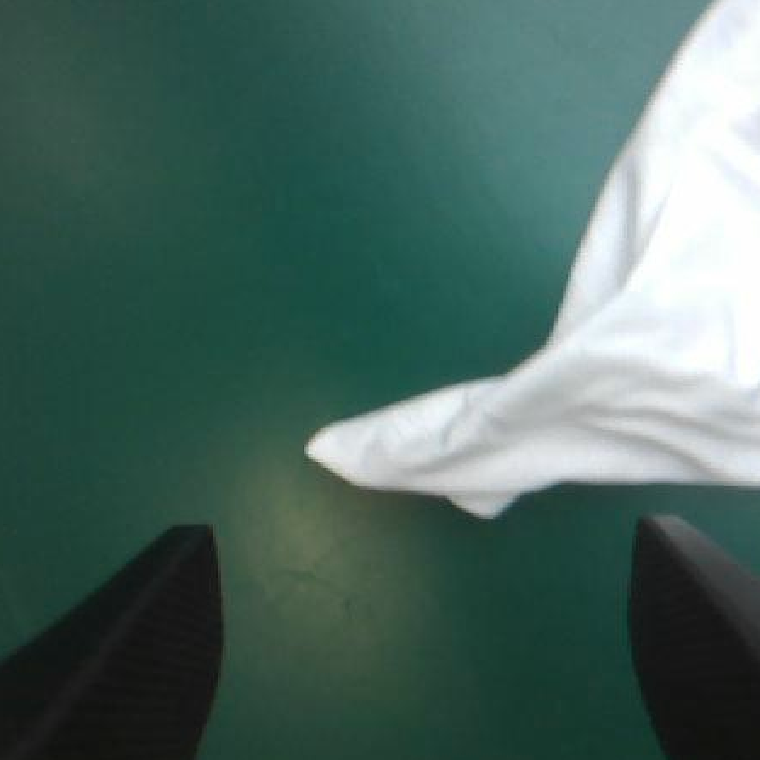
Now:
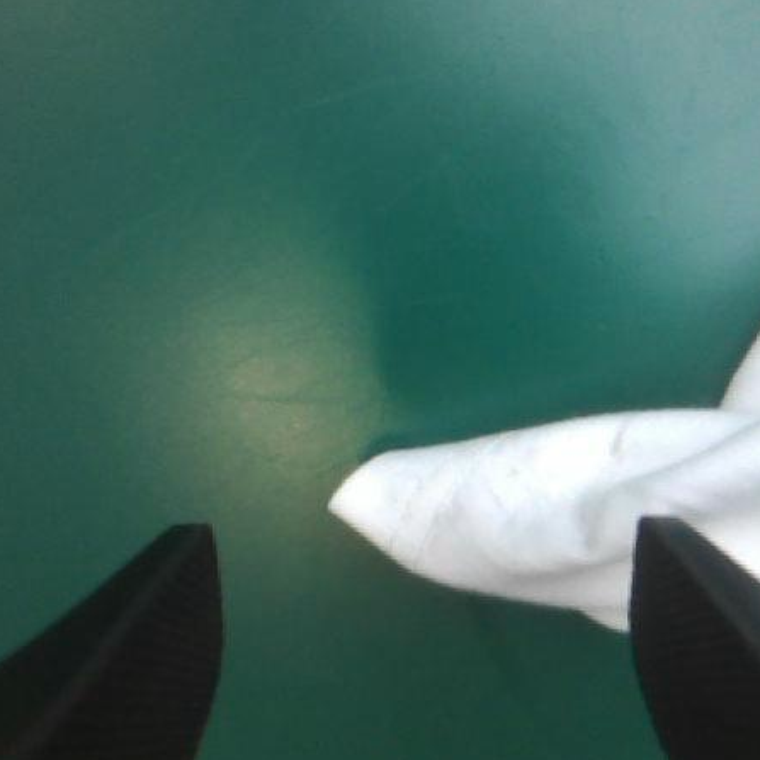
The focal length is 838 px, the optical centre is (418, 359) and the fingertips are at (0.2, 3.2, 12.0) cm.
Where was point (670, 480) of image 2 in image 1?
[481, 402]
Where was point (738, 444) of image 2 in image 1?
[513, 378]
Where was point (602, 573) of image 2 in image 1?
[456, 466]
